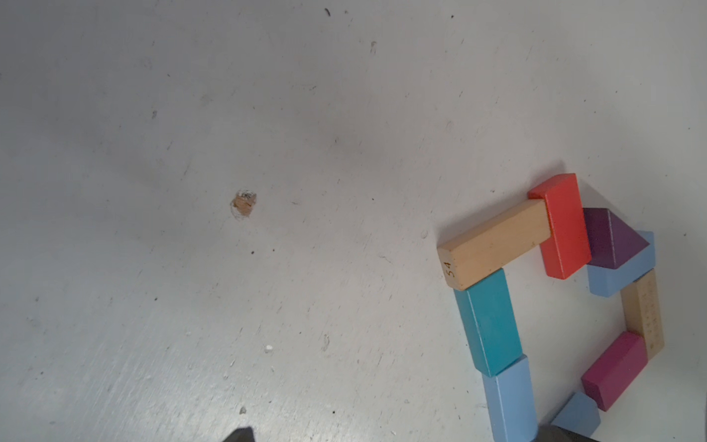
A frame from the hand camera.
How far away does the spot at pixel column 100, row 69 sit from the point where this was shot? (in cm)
13.5
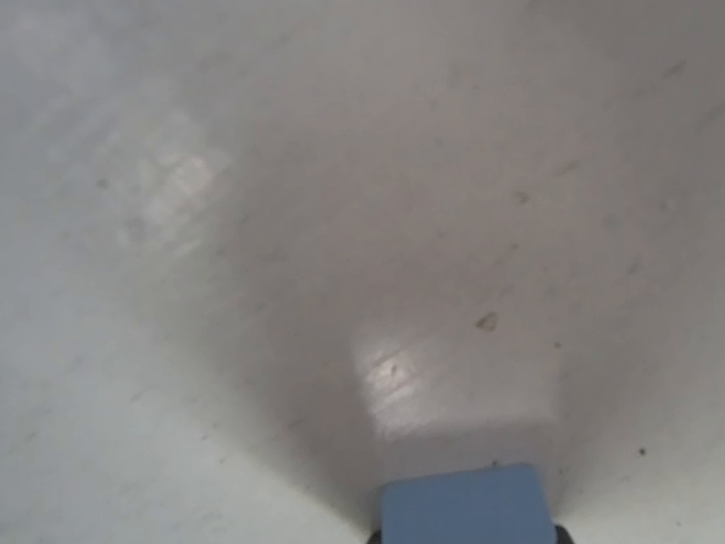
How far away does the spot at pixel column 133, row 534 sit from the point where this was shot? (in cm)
9.0
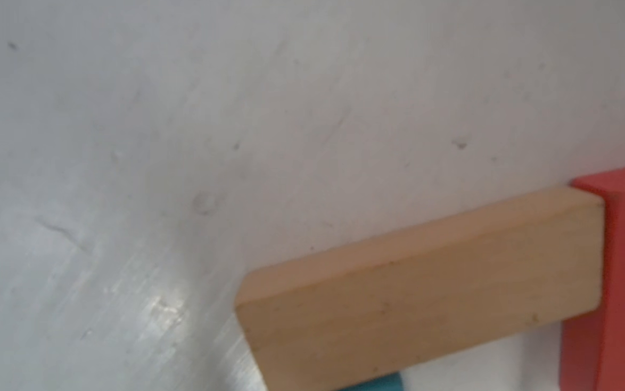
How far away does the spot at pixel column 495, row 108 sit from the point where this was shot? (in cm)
7.5
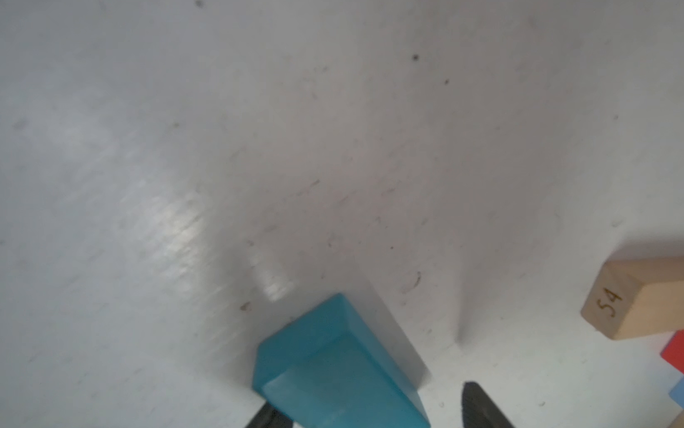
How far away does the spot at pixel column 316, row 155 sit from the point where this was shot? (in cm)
6.6
